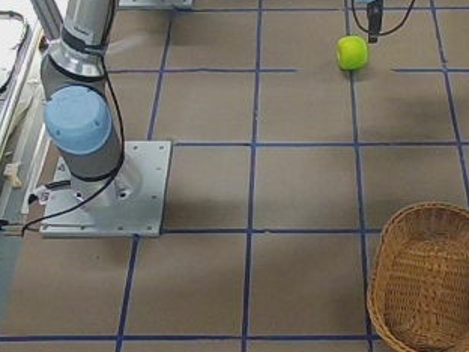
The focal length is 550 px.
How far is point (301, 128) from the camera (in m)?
1.320
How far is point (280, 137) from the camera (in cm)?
131.2
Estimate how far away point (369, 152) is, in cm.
128.0
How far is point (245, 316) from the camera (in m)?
1.086
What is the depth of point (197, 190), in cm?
123.2
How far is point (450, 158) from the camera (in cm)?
127.2
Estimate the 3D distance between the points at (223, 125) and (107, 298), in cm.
50.0
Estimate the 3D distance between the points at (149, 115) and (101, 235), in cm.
34.9
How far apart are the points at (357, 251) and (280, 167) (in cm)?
27.7
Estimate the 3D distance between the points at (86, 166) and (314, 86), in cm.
60.5
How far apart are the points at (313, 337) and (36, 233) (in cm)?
63.3
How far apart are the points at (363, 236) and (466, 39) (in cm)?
68.8
